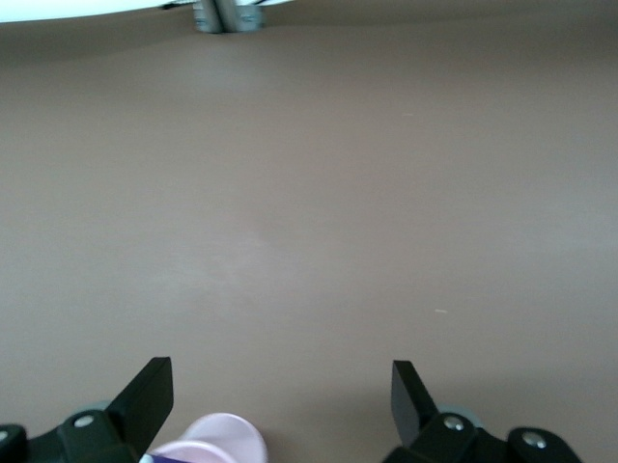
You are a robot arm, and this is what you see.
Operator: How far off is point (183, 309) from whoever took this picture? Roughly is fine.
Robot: ~387 mm
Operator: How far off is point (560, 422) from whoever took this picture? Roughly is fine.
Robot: ~350 mm
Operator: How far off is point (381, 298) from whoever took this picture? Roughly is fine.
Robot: ~383 mm
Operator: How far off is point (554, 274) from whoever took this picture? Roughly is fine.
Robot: ~382 mm
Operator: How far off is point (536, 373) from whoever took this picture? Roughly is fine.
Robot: ~361 mm
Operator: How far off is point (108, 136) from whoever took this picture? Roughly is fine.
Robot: ~437 mm
